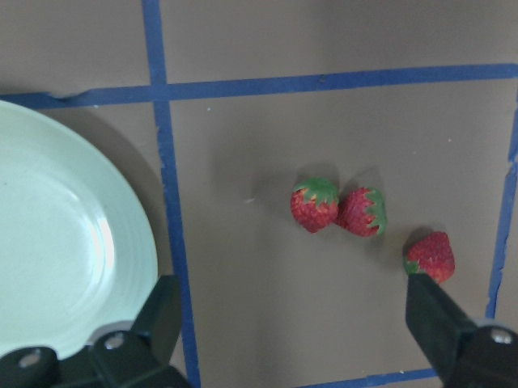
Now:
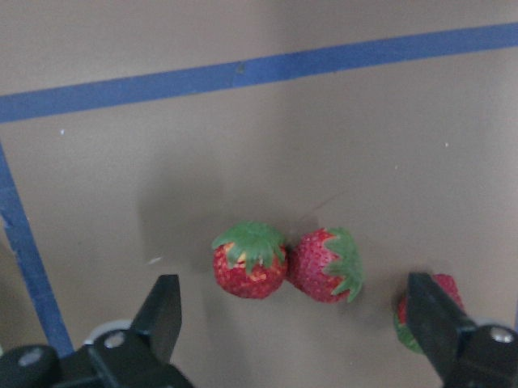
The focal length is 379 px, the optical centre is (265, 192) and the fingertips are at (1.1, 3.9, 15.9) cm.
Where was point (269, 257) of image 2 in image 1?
[331, 199]
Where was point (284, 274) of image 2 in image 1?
[336, 214]
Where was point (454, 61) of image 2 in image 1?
[458, 85]
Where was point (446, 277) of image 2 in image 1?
[442, 234]
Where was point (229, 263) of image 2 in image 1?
[304, 200]
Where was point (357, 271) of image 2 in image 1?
[384, 215]
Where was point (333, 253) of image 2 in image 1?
[371, 201]
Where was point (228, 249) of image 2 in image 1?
[304, 192]
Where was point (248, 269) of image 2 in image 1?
[316, 205]
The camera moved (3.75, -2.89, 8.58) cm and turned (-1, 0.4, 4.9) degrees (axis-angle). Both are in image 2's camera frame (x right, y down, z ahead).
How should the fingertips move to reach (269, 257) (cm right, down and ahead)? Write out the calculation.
Match in image 1: (331, 199)
Lens distortion: small
With the camera's turn undone = (331, 199) rotated by (1, -0.4, -4.9) degrees = (328, 187)
Disparity in y = 187 - 257 = -70 px
Pixels from centre = 187 - 192 = -5 px
Depth = (focal length * move down - pixels from centre * move ahead) / disparity = (379 * (-2.89) - (-5) * 8.58) / (-70) = (-1095.31 - (-42.9)) / (-70) = -1052.41 / (-70) = 15.0 cm
Right of the camera = (x - centre x) * depth / focal length = (269 - 265) * 15.0 / 379 = 0.2 cm
Down from the camera = (y - centre y) * depth / focal length = (257 - 192) * 15.0 / 379 = 2.6 cm
Offset = (right, down, depth) - fingertips = (0.2, 2.6, 15.0) - (1.1, 3.9, 15.9) = (-0.9, -1.3, -0.9) cm
Between the fingers? maybe
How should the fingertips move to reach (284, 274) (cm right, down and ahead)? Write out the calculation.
Match in image 1: (336, 214)
Lens distortion: small
With the camera's turn undone = (336, 214) rotated by (1, -0.4, -4.9) degrees = (335, 201)
Disparity in y = 201 - 274 = -73 px
Pixels from centre = 201 - 192 = 9 px
Depth = (focal length * move down - pixels from centre * move ahead) / disparity = (379 * (-2.89) - 9 * 8.58) / (-73) = (-1095.31 - 77.22) / (-73) = -1172.53 / (-73) = 16.1 cm
Right of the camera = (x - centre x) * depth / focal length = (284 - 265) * 16.1 / 379 = 0.8 cm
Down from the camera = (y - centre y) * depth / focal length = (274 - 192) * 16.1 / 379 = 3.5 cm
Offset = (right, down, depth) - fingertips = (0.8, 3.5, 16.1) - (1.1, 3.9, 15.9) = (-0.3, -0.4, 0.2) cm
Between the fingers? yes
